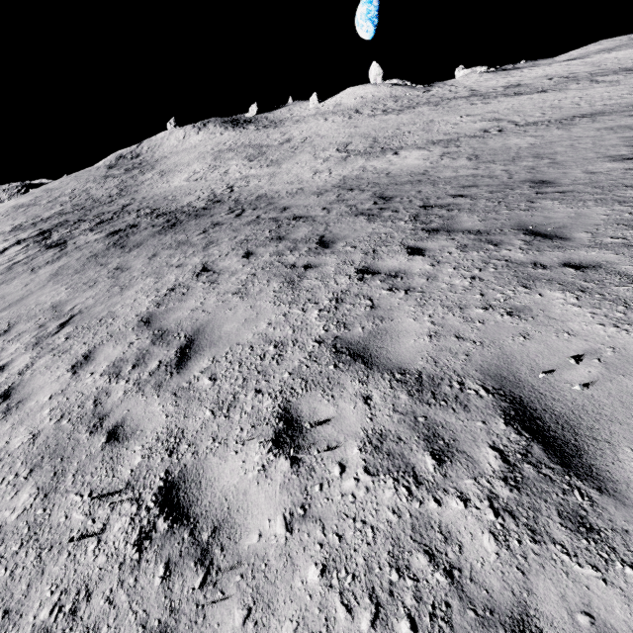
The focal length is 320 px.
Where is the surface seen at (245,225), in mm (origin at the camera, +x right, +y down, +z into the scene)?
(-2493, -3225, 11156)

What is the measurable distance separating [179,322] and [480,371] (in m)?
4.56

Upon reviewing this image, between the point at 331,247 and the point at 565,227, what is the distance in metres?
4.12

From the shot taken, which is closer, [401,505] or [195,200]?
[401,505]

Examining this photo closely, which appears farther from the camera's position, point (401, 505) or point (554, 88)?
point (554, 88)

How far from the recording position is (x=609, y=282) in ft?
11.7

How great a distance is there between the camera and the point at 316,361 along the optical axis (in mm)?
3574

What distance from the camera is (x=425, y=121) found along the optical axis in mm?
26000

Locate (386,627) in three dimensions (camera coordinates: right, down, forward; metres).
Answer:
(0.35, 1.58, 1.61)

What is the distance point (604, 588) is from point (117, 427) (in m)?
4.09

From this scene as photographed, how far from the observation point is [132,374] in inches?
171

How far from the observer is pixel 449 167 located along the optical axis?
12.8 meters

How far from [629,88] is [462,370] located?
2719cm

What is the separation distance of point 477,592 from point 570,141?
15.7m

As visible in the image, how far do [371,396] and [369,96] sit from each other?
56860mm

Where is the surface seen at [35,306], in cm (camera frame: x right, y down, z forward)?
(-747, -28, 840)

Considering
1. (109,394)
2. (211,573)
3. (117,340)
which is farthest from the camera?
(117,340)

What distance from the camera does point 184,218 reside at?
1556cm

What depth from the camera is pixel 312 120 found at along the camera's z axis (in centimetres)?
4703

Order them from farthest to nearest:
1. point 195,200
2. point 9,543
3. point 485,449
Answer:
point 195,200 > point 9,543 > point 485,449

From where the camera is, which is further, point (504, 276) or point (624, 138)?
point (624, 138)

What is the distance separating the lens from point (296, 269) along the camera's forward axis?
6242 mm

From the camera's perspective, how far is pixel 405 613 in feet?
5.36
